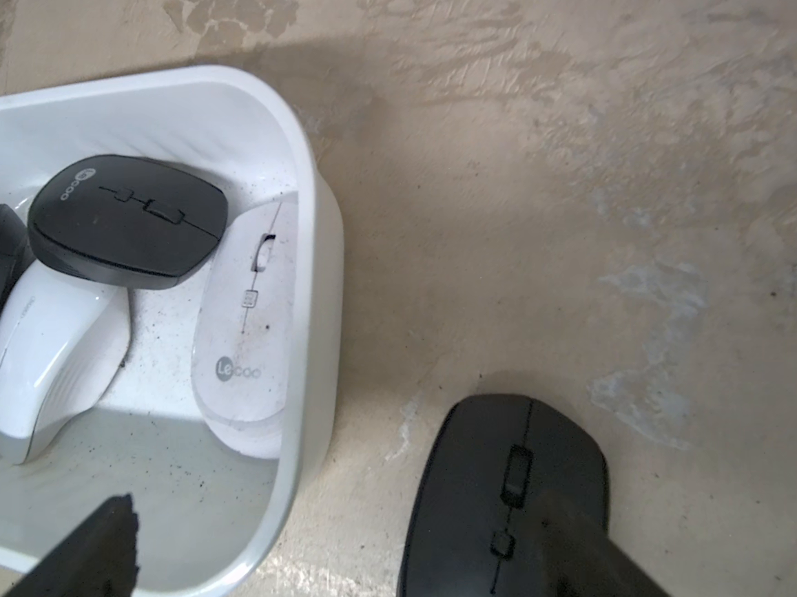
[request] Planning a pinch grasp on the black mouse at pixel (x=125, y=221): how wide is it?
(A) 1 cm (B) 3 cm (C) 6 cm (D) 2 cm
[reply] C
